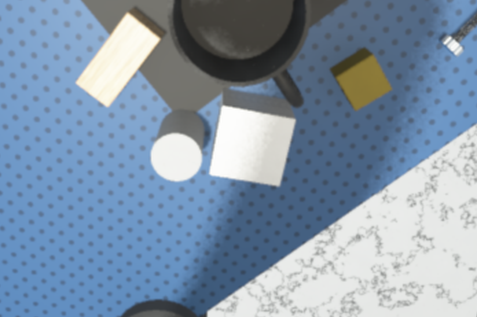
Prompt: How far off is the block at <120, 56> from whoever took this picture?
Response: 423 millimetres

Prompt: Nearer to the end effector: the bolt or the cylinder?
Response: The cylinder

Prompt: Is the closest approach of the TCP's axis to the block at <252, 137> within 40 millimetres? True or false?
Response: False

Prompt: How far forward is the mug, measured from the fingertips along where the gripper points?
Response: 357 millimetres

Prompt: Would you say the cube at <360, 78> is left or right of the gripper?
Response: Right

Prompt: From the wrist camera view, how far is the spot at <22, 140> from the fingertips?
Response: 409 millimetres

